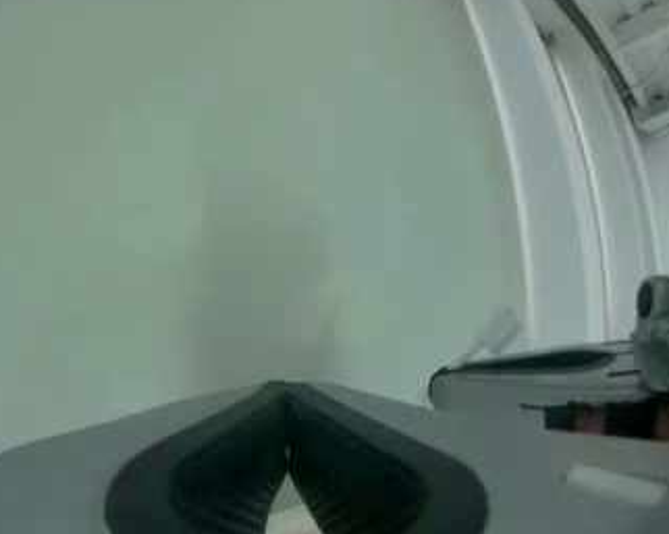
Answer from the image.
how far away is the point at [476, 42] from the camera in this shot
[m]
1.006 meters.

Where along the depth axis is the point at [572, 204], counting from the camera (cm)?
85.6 centimeters.

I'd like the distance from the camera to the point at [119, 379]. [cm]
33.0 centimeters.

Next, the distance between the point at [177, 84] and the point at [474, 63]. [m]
1.028 meters.

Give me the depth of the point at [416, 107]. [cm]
70.5 centimeters.

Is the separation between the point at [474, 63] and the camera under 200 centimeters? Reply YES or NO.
YES.

